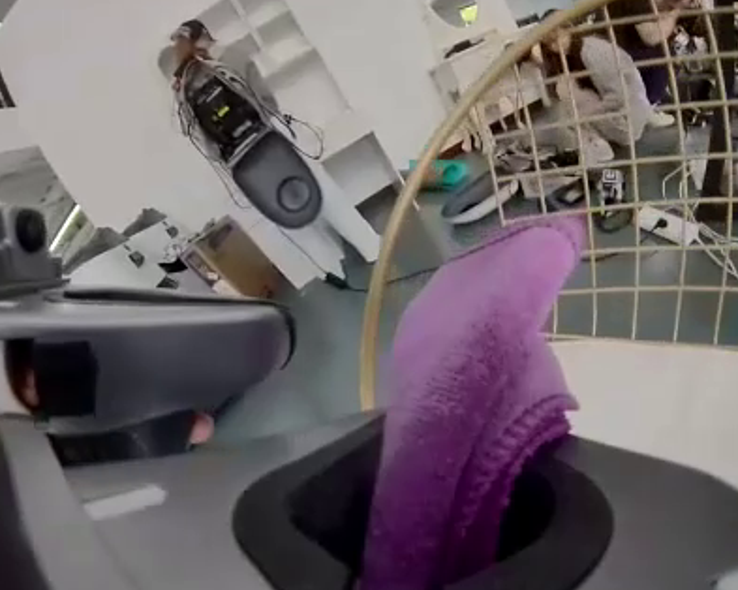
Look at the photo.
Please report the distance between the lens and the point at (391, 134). 1.958 m
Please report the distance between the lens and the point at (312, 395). 1.163 m
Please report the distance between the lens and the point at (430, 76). 1.774 m
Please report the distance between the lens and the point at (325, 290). 1.689 m
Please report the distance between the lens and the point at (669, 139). 0.773 m
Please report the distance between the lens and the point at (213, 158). 1.086 m
